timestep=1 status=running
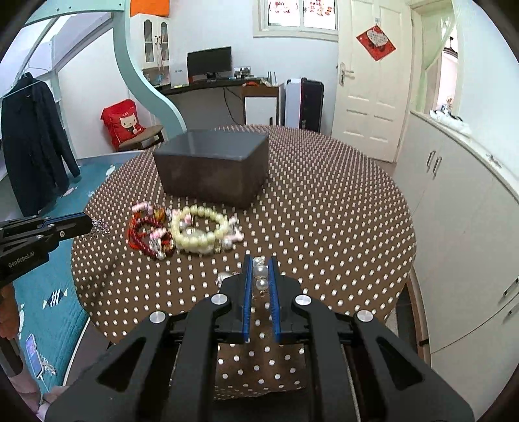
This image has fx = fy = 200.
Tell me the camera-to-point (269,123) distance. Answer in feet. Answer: ~5.1ft
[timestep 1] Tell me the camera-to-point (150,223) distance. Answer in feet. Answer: ~0.7ft
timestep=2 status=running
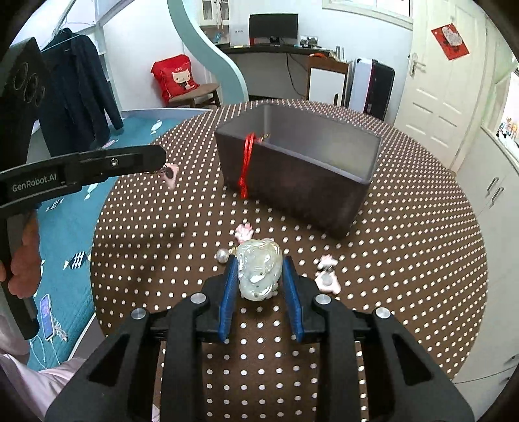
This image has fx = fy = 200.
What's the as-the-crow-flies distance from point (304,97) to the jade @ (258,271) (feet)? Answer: ~7.5ft
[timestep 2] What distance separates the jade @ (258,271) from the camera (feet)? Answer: ~0.4ft
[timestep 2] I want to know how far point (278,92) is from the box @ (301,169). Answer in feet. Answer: ~7.6ft
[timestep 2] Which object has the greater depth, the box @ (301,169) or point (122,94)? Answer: Point (122,94)
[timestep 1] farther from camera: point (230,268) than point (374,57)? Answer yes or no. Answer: No
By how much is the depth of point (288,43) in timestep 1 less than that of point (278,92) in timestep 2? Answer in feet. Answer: 1.7ft
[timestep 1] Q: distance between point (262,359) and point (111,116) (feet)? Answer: ~6.6ft
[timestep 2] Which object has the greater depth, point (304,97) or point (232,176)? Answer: Point (304,97)
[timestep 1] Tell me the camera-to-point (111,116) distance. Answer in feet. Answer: ~4.2ft
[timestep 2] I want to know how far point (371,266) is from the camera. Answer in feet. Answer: ~0.5ft
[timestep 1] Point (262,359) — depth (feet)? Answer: ~0.4ft
